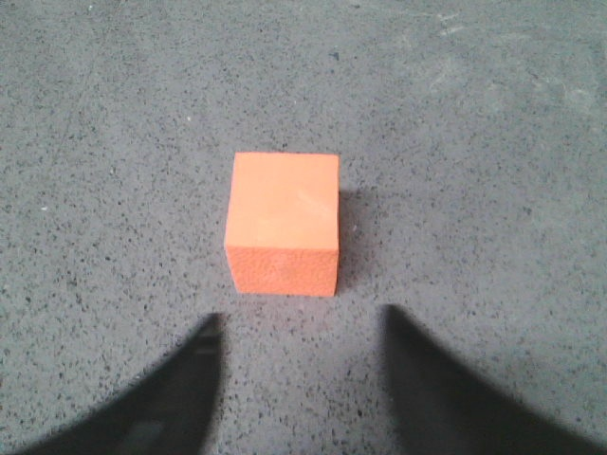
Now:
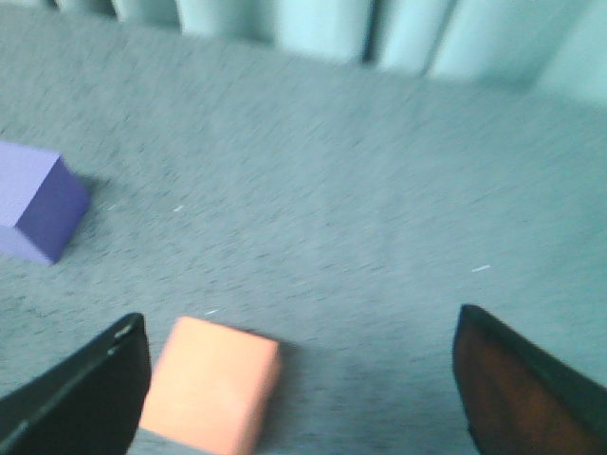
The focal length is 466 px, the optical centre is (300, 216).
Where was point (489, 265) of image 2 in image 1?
[195, 119]
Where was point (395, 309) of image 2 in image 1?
[95, 169]
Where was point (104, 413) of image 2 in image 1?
on the gripper
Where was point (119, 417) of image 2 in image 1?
on the gripper
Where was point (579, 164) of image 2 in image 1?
[289, 28]
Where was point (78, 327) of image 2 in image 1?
out of view
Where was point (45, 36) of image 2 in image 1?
out of view
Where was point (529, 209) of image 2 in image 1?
[238, 69]
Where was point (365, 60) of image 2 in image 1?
out of view
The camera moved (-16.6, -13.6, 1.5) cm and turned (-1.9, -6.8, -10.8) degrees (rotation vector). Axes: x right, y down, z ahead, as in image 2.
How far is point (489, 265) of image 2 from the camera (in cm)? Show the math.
Same point in image 1: (195, 119)
Lens distortion: small
Without the rotation = (195, 119) rotated by (1.9, 6.8, 10.8) degrees = (272, 92)
Parallax in x = 272 − 489 = -217 px
Pixels from centre = 272 − 300 = -28 px
Depth = (focal length × move right − pixels from centre × move ahead) ÷ parallax = (466 × (-16.6) − (-28) × 1.5) ÷ (-217) = (-7735.6 − (-42)) ÷ (-217) = -7693.6 ÷ (-217) = 35.5 cm
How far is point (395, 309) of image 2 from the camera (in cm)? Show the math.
Same point in image 1: (95, 169)
Lens distortion: small
Without the rotation = (95, 169) rotated by (1.9, 6.8, 10.8) degrees = (170, 125)
Parallax in x = 170 − 395 = -225 px
Pixels from centre = 170 − 300 = -130 px
Depth = (focal length × move right − pixels from centre × move ahead) ÷ parallax = (466 × (-16.6) − (-130) × 1.5) ÷ (-225) = (-7735.6 − (-195)) ÷ (-225) = -7540.6 ÷ (-225) = 33.5 cm
